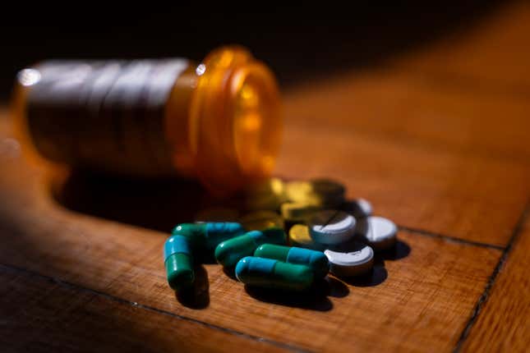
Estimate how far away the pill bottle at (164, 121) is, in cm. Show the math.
Opposite edges: (18, 136), (281, 116)
True size ≈ 7.3 cm
Apparent size = sqrt((281 - 18)^2 + (136 - 116)^2) = 264 px
Focal length ≈ 1210 px
Distance from the camera = focal length * true size / apparent size = 1210 * 7.3 / 264 = 33.5 cm
